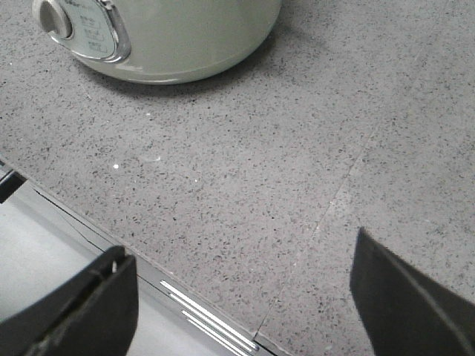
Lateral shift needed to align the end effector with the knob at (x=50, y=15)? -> left: 15.4cm
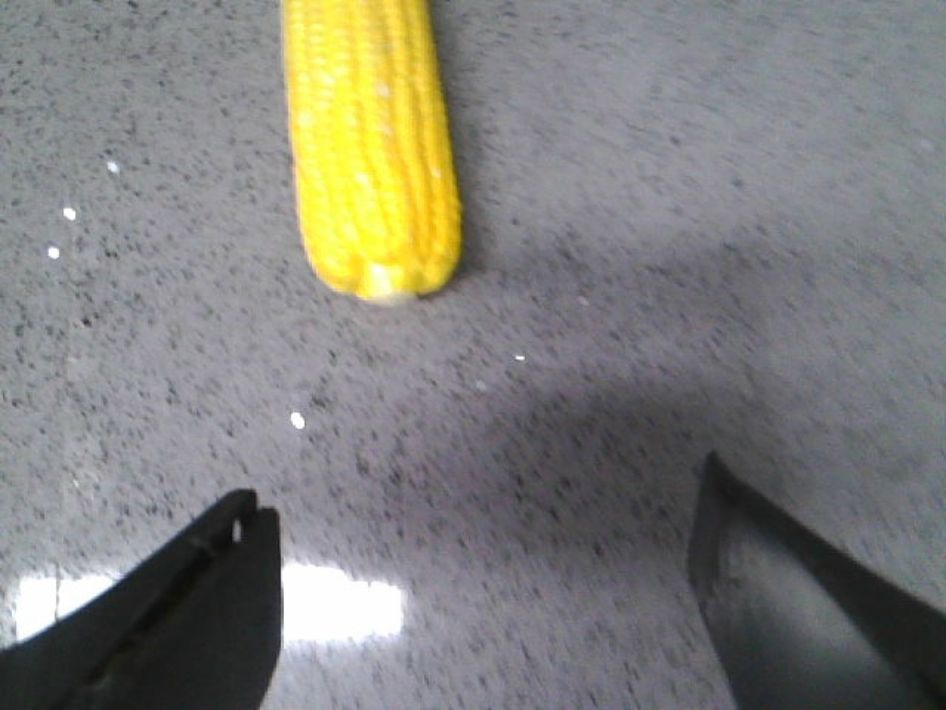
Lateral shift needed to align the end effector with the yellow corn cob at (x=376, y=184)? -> left: 3.1cm
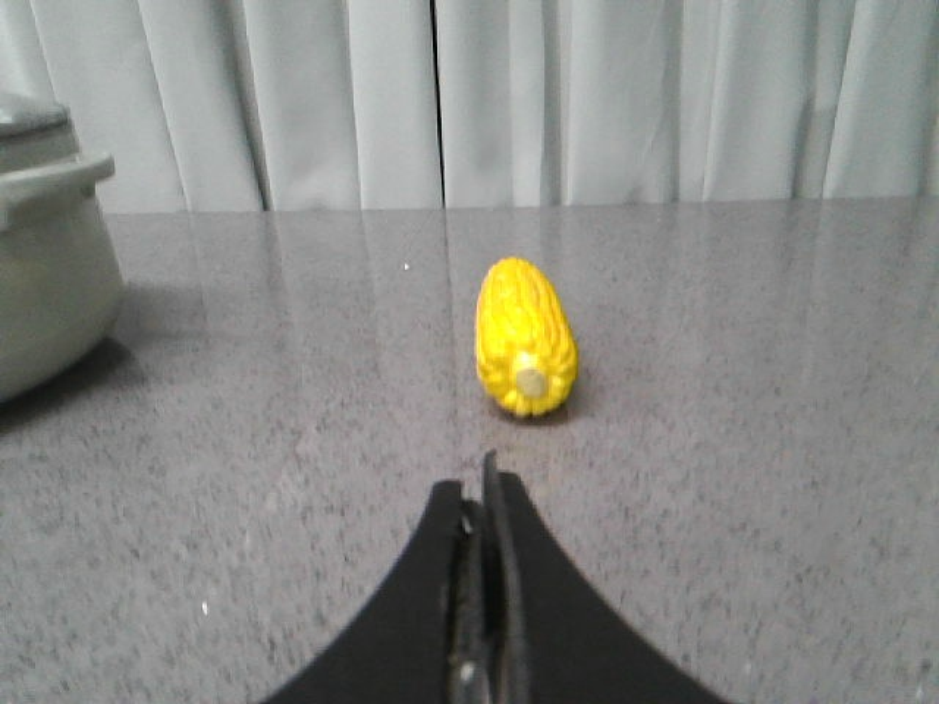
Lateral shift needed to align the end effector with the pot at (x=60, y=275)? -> left: 21.9cm
